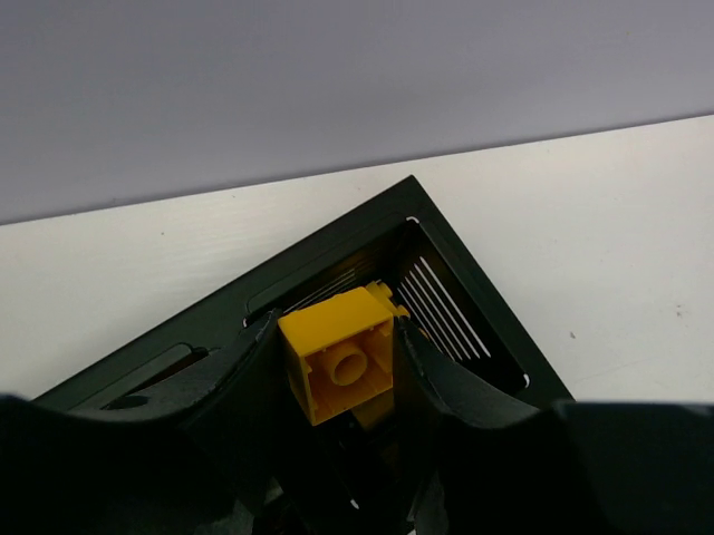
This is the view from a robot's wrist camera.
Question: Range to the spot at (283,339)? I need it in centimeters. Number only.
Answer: 13.7

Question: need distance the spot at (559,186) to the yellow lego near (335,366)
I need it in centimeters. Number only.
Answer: 26.1

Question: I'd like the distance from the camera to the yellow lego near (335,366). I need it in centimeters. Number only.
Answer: 13.5

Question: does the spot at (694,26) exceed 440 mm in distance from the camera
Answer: nope

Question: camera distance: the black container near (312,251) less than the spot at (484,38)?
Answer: yep

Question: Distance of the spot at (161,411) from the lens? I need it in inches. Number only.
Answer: 2.7

